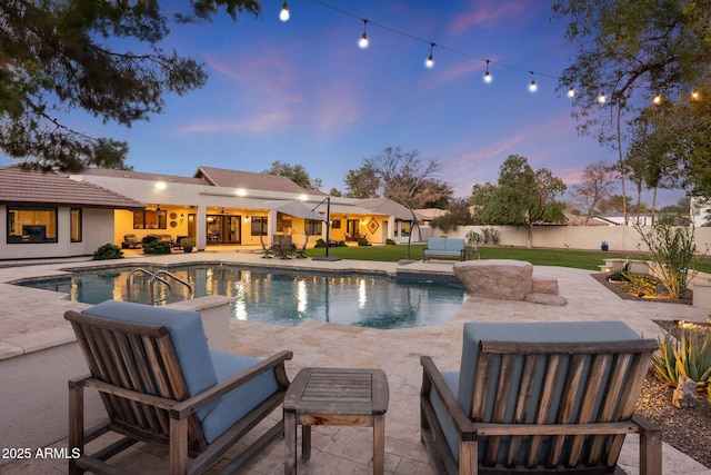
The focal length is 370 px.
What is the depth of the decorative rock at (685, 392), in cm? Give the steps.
Opposite edges: (684, 376), (684, 408)
Actual span ≈ 24.9 cm
Apparent span = 408 - 376 = 32 px
Depth = focal length * actual span / apparent span = 370 * 24.9 / 32 = 287.9 cm
